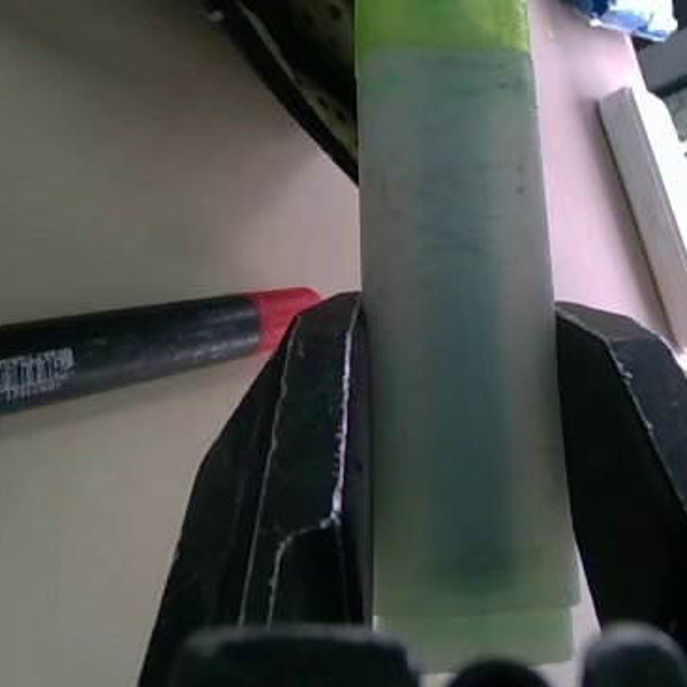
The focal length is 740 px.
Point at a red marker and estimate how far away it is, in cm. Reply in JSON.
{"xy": [62, 355], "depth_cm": 13.7}
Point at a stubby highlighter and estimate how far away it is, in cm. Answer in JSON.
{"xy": [453, 243], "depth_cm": 8.8}
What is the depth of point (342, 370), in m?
0.073
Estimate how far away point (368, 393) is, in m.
0.083
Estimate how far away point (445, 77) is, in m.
0.094
